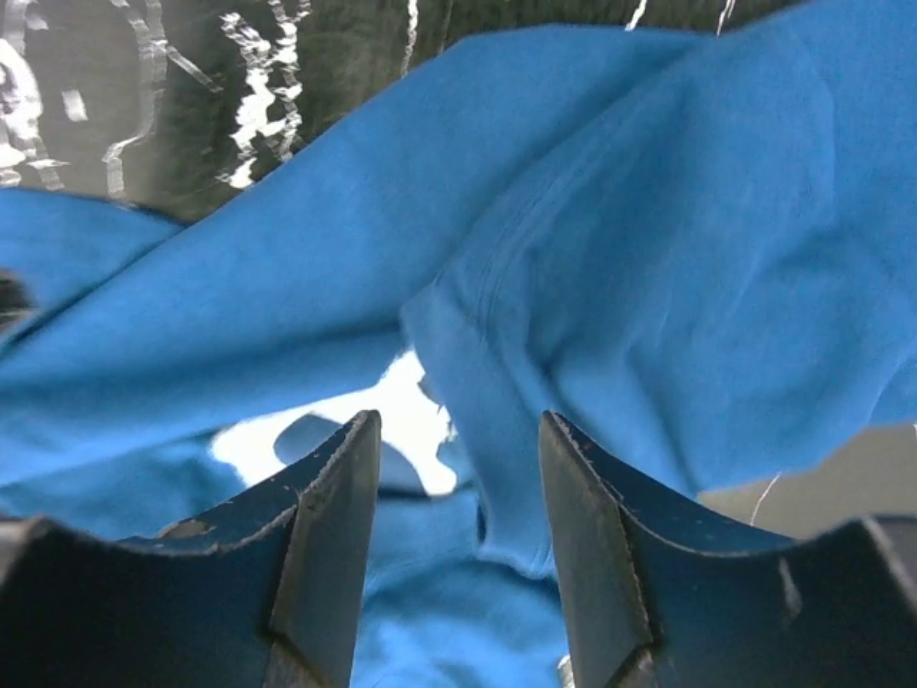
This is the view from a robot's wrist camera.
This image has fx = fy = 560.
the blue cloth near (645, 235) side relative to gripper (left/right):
Right
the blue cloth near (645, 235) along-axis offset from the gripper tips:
2.0 inches
